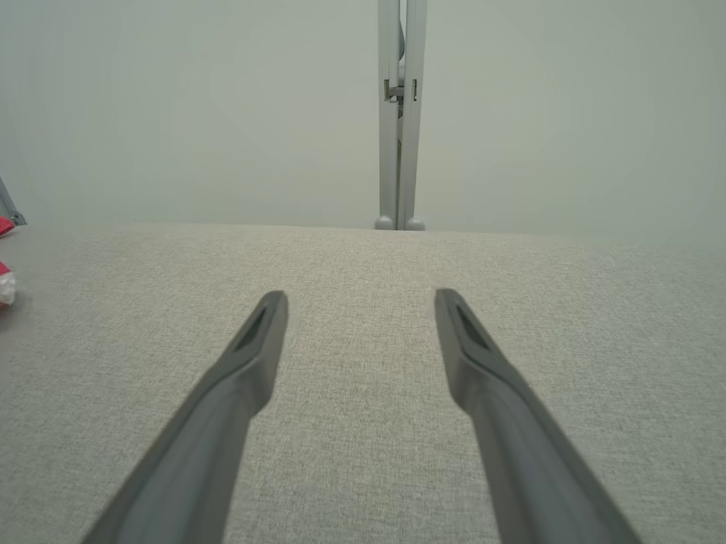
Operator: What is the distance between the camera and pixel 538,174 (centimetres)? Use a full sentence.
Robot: From the lens, pixel 538,174 is about 71.5 centimetres away.
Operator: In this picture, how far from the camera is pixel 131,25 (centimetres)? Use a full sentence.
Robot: The z-distance from the camera to pixel 131,25 is 67.3 centimetres.
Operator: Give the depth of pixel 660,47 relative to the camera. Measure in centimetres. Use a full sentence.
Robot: In camera coordinates, pixel 660,47 has a depth of 58.3 centimetres.
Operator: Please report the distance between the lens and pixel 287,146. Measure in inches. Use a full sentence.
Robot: Looking through the camera, pixel 287,146 is about 29.9 inches away.
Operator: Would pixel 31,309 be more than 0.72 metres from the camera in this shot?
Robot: No
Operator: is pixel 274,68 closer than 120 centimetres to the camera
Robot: Yes
